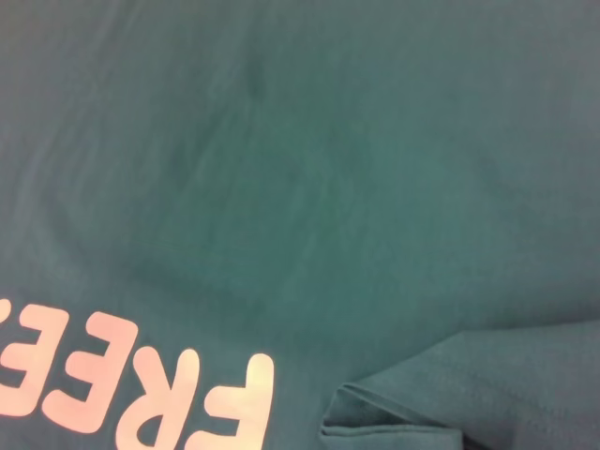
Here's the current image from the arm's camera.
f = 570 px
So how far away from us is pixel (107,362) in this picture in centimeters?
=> 26.5
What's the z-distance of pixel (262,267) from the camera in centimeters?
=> 26.7
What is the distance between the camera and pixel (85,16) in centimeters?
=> 40.3
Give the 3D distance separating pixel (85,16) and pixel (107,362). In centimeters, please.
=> 26.0
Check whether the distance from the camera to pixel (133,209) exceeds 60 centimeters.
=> no
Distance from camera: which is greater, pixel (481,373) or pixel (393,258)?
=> pixel (393,258)
